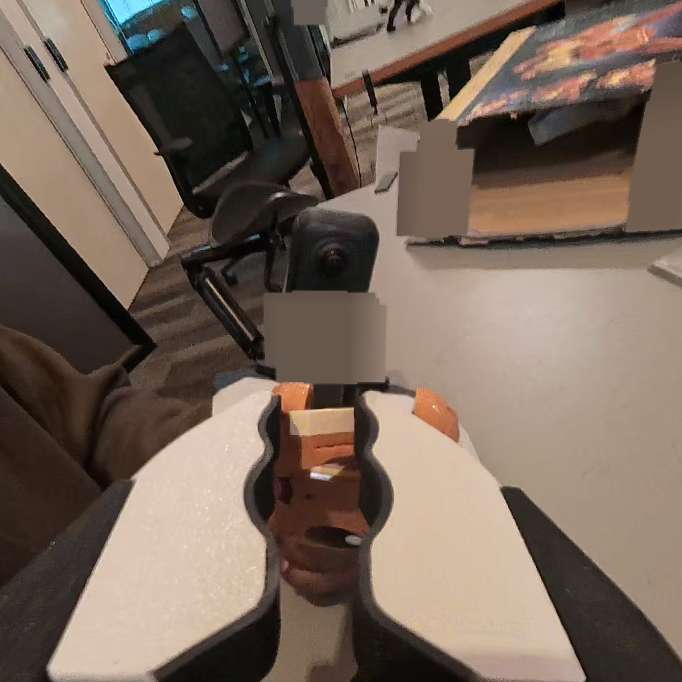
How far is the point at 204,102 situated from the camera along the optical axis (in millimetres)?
2516

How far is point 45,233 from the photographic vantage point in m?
0.680

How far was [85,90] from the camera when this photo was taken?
3.222m

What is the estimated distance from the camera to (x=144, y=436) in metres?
0.368

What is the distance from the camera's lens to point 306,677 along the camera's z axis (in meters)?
0.239

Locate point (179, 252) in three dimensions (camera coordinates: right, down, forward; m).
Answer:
(-1.057, -0.533, 3.405)

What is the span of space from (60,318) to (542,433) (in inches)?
25.02

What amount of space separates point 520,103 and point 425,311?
0.224 m

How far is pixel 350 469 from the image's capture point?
0.477ft

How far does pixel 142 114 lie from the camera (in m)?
2.322

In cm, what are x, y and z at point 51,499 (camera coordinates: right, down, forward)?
(-18.7, 10.3, 30.6)

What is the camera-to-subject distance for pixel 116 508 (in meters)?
0.082

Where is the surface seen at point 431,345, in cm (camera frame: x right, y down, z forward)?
(7.3, 0.8, 42.3)

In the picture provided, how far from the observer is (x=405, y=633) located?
63mm
